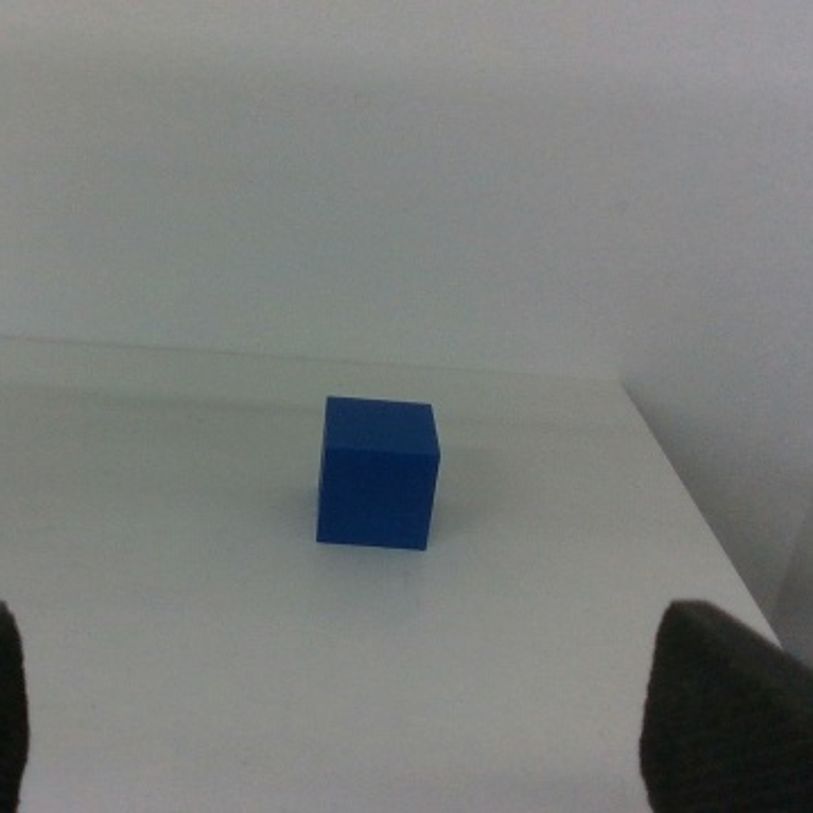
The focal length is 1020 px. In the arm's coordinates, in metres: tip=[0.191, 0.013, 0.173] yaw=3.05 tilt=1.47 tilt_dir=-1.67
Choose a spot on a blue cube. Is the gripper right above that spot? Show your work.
Blue cube: pixel (380, 432)
Going straight down, the gripper lands: below the image
Gap right in the image ≈ 0.048 m
Gap up in the image ≈ 0.308 m
Image right, in the arm's axes = (cos(yaw), sin(yaw)) = (cos(3.05), sin(3.05)) = (-0.996, 0.091)
Image up, in the arm's axes = (-sin(yaw), cos(yaw)) = (-0.091, -0.996)
Move = gap right * image right + gap up * image up = 0.048 * (-0.996, 0.091) + 0.308 * (-0.091, -0.996) = (-0.076, -0.302) m
New position = tip + move = (0.191, 0.013) + (-0.076, -0.302) = (0.115, -0.289) m
Length of the move = sqrt((-0.076)^2 + (-0.302)^2) = 0.311 m
Lined up (within 0.02 m)? 0.311 >= 0.02, so no
